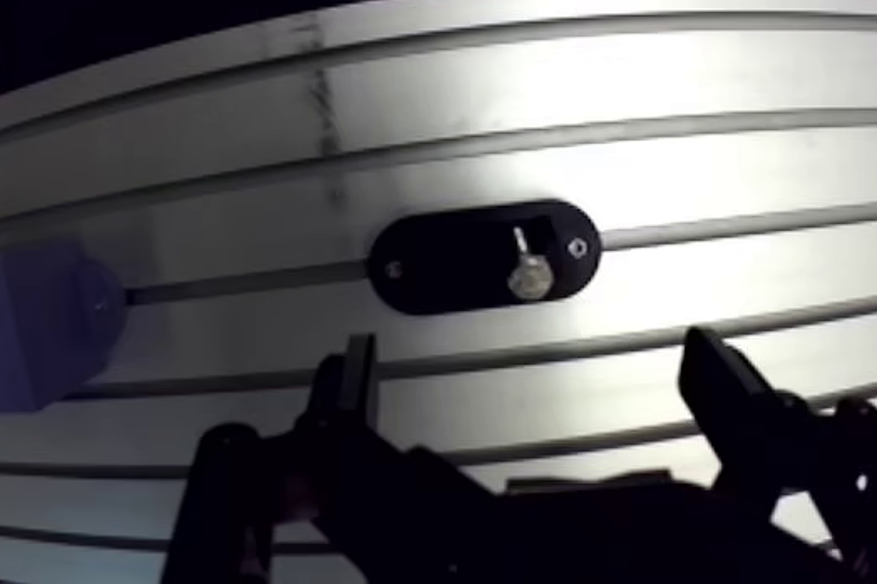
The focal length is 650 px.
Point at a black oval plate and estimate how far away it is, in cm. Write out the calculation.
Position in the image: (452, 265)
Edges: (365, 271), (601, 244)
Span in pixels = √((601 − 365)² + (271 − 244)²) = 238 px
True span ≈ 10.6 cm
Distance = focal length × true span / span in pixels = 650 × 10.6 / 238 = 28.9 cm
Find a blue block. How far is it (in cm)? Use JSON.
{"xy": [9, 327], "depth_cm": 24.3}
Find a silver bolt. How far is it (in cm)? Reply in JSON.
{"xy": [524, 276], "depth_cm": 24.0}
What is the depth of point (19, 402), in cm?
24.9
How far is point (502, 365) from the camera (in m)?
0.302
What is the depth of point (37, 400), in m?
0.252
